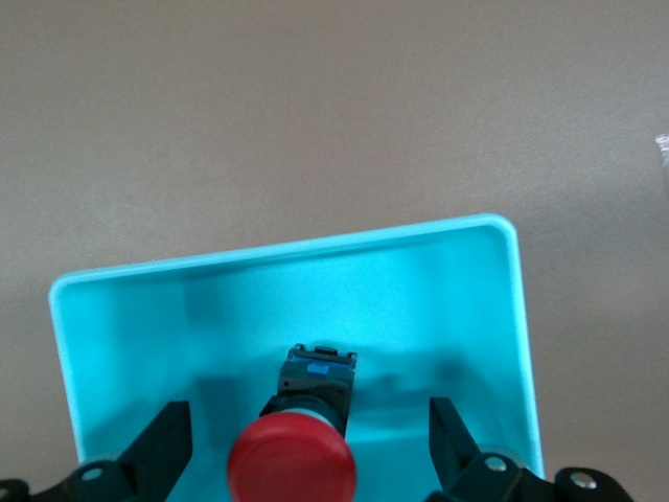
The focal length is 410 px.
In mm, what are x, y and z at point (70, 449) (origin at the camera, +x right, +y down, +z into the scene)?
(-140, 102, 211)

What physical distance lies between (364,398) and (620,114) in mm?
174

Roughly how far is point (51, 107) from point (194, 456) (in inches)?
7.22

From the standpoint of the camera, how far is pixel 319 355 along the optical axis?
18.3 cm

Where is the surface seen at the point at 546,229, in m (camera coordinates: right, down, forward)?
(0.095, -0.012, 0.183)

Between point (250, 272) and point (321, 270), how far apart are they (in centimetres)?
3.4

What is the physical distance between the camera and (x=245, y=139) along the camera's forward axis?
0.19m

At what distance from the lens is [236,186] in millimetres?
194

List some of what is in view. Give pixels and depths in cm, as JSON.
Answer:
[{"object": "red button", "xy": [292, 461], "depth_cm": 11.6}]

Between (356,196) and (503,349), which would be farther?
(356,196)

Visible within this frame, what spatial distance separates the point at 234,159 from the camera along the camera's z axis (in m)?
0.19

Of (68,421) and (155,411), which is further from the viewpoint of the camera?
(68,421)

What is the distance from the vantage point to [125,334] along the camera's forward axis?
0.515 feet

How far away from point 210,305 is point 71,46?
143 millimetres

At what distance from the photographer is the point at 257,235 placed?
0.639 ft

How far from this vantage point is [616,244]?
0.595 feet

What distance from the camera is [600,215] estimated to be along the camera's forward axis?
0.18m

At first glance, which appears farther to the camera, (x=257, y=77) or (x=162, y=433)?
(x=257, y=77)
